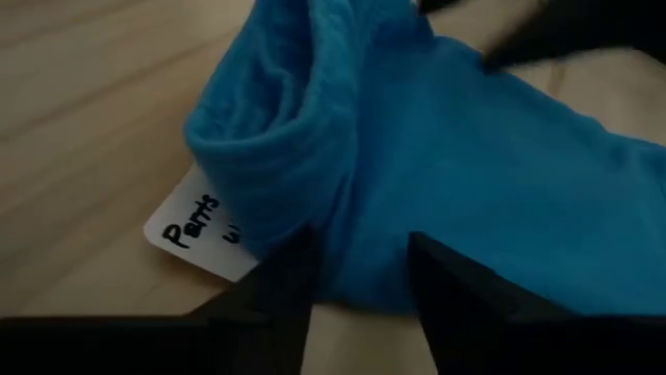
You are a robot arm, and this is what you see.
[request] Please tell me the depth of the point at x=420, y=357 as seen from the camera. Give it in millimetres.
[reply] 94 millimetres, roughly.
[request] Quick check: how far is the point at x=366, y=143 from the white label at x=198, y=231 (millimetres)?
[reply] Approximately 64 millimetres.
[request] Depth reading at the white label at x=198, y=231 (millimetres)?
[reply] I'd estimate 89 millimetres.
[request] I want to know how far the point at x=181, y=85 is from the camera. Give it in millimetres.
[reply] The depth is 123 millimetres.
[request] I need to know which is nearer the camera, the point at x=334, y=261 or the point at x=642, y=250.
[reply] The point at x=334, y=261 is nearer the lens.
